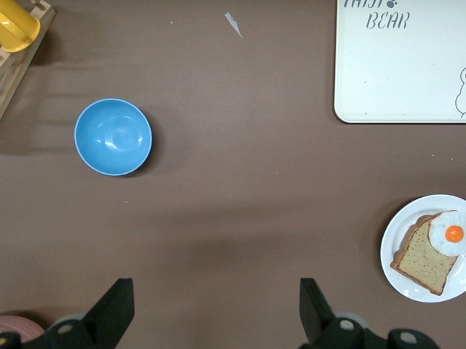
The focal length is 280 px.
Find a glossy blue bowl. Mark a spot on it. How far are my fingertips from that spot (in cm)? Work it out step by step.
Where the fingertips would meet: pixel (217, 284), depth ≈ 16.4 cm
Glossy blue bowl: pixel (112, 130), depth ≈ 52.5 cm
Forward = object depth - fingertip depth = 52.5 - 16.4 = 36.1 cm
Right of the fingertips ≈ -21.9 cm
Down from the fingertips ≈ -15.0 cm
Straight-line distance = √(forward² + right² + down²) = √(36.1² + (-21.9)² + (-15.0)²) = 44.8 cm
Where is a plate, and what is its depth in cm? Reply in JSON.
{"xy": [432, 203], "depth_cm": 55.1}
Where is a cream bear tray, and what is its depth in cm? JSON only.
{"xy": [400, 62], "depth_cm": 54.2}
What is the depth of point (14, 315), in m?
0.57
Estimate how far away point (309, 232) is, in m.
0.57
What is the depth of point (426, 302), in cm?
59.0
